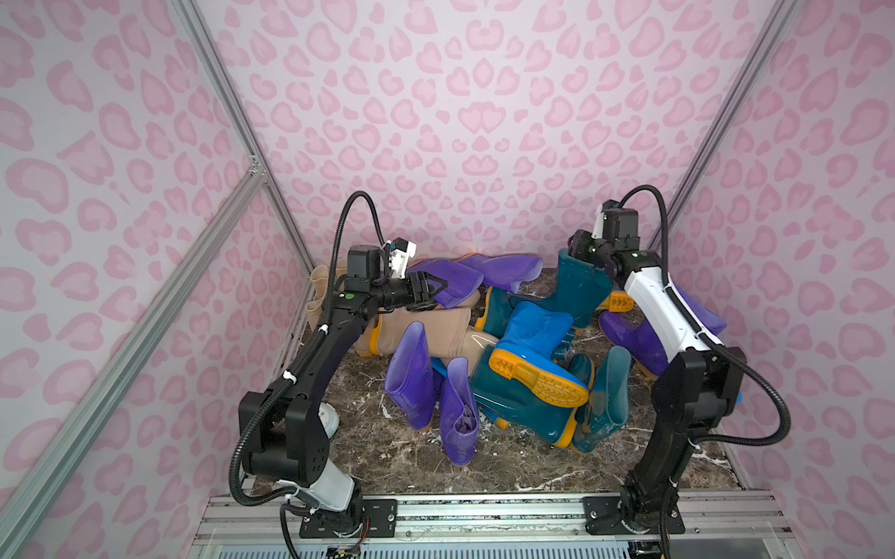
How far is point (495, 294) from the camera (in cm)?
106.8
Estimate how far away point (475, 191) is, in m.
1.051
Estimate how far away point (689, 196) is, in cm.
101.4
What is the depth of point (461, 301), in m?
1.020
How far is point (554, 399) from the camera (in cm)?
80.8
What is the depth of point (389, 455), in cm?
83.8
